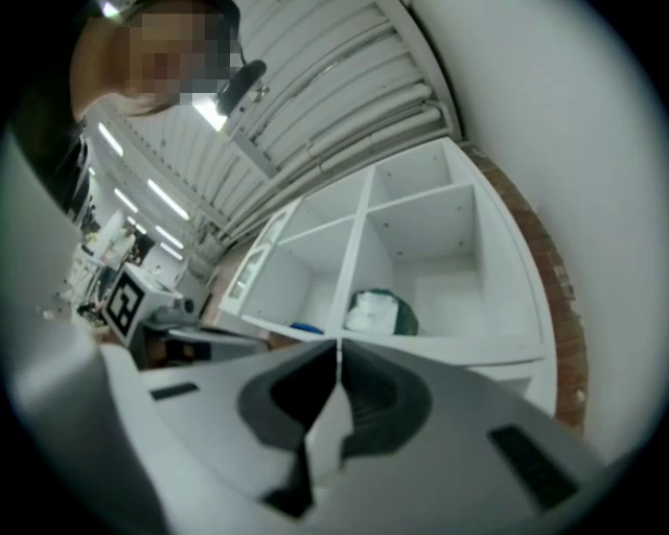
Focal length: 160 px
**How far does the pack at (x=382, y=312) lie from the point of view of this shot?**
Around 231 millimetres.

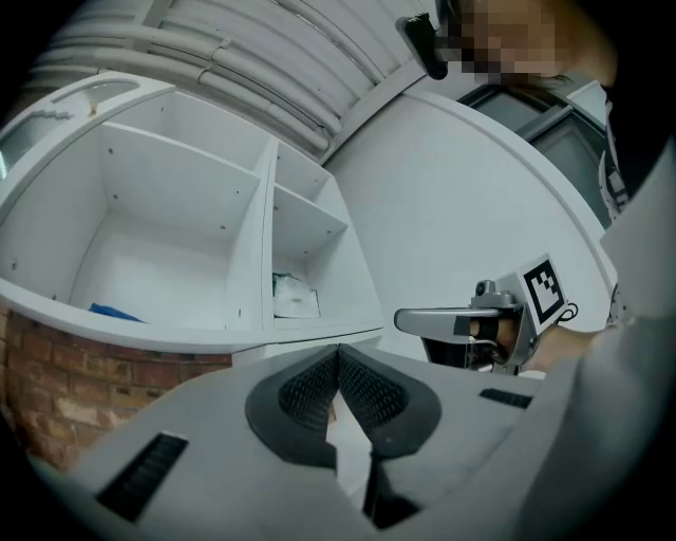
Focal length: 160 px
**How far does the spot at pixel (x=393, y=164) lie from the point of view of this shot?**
Around 804 millimetres.

